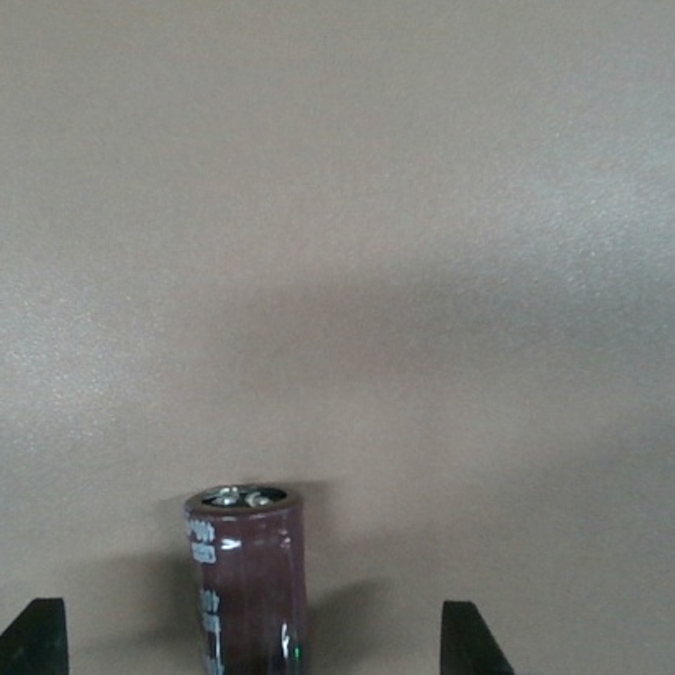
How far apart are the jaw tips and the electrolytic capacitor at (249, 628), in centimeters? 2.0 centimeters
